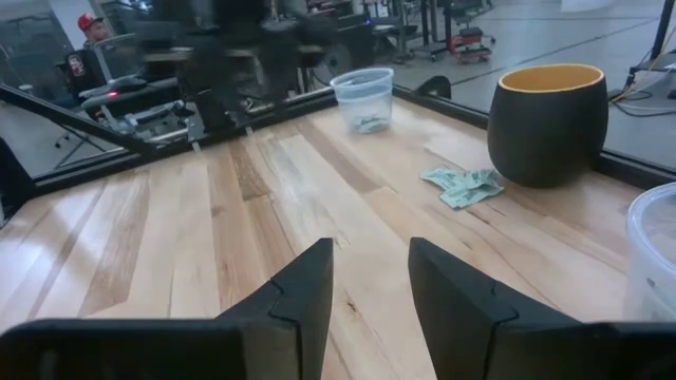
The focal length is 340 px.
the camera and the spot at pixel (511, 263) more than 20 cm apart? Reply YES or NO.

YES

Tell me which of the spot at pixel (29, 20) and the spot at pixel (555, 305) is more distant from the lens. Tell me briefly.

I'd go with the spot at pixel (29, 20).

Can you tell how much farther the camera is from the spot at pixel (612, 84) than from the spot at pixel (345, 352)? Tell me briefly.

The spot at pixel (612, 84) is 222.0 cm farther back.

